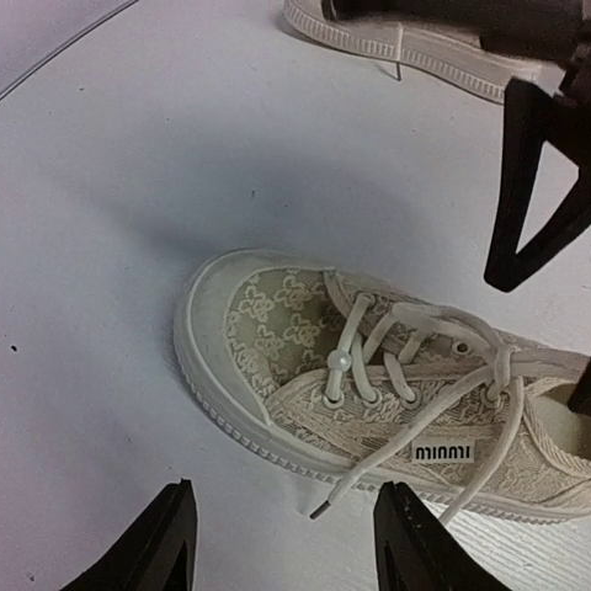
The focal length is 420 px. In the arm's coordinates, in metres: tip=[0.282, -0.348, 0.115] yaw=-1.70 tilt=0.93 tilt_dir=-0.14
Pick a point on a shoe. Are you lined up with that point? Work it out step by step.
Shoe: at (352, 382)
Spot straight below the gripper: (292, 496)
Offset right in the picture ~ 0.024 m
Offset up in the picture ~ 0.046 m
Picture right, in the arm's axes = (cos(yaw), sin(yaw)) = (cos(-1.70), sin(-1.70)) = (-0.129, -0.992)
Picture up, in the arm's axes = (-sin(yaw), cos(yaw)) = (0.992, -0.129)
Move = offset right * picture right + offset up * picture up = 0.024 * (-0.129, -0.992) + 0.046 * (0.992, -0.129) = (0.043, -0.030) m
New position = tip + move = (0.282, -0.348) + (0.043, -0.030) = (0.325, -0.378) m
Length of the move = sqrt(0.043**2 + (-0.030)**2) = 0.052 m
Lined up (within 0.02 m)? 0.052 >= 0.02, so no
